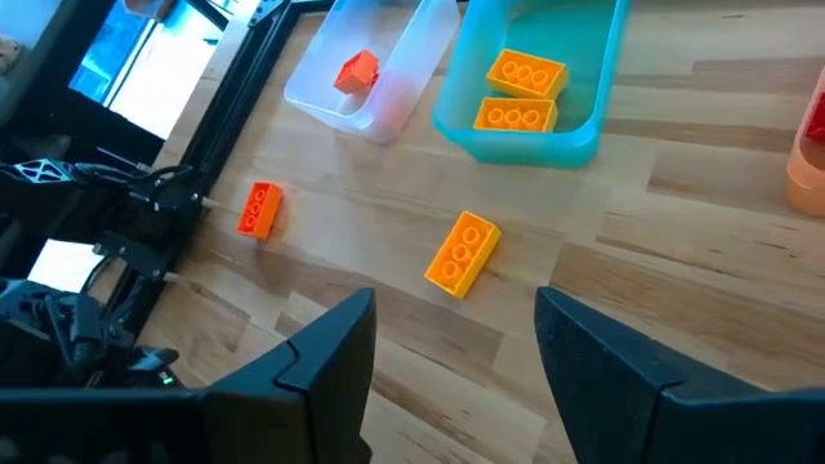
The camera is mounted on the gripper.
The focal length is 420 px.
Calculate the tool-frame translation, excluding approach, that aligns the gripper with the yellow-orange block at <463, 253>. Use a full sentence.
In the tool frame, pointing the fingers straight at the yellow-orange block at <463, 253> calls for a shift of 2.4 centimetres to the right and 8.1 centimetres down.

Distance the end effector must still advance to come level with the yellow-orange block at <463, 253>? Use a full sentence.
The approach depth from the fingertips to the yellow-orange block at <463, 253> is about 22.3 centimetres.

